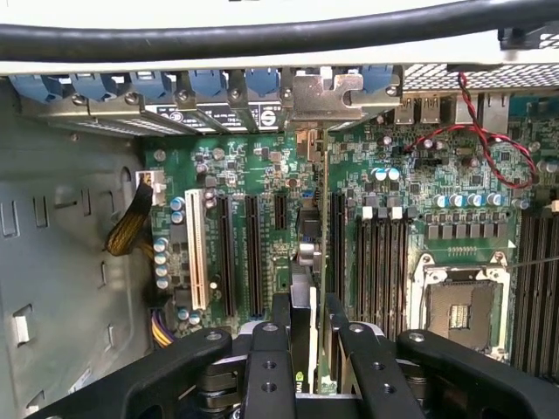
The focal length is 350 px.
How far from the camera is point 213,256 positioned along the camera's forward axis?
25.3cm

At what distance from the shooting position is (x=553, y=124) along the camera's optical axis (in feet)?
0.807

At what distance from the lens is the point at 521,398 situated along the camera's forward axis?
74 millimetres

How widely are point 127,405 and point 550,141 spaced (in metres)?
0.304

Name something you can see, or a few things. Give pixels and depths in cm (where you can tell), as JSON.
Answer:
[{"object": "gpu", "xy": [307, 253]}, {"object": "green motherboard", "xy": [402, 201], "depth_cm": 25.1}, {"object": "CPU socket", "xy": [458, 309], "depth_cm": 26.2}]

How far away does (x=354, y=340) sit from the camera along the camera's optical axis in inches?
4.12

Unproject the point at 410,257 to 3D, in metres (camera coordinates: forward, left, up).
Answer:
(0.257, -0.099, -0.033)

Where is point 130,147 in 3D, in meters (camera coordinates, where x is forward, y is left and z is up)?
(0.234, 0.102, 0.046)

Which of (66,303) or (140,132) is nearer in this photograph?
(66,303)

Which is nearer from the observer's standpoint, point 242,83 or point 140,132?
point 242,83

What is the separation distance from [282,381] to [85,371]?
5.72 inches

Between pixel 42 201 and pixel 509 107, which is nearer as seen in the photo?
pixel 42 201

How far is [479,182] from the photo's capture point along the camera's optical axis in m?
0.248

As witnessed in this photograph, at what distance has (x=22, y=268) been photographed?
0.439ft

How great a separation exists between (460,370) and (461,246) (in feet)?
0.627

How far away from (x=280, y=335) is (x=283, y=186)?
0.152 metres

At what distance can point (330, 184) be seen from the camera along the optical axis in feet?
0.817

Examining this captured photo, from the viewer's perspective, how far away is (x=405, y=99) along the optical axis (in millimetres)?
224
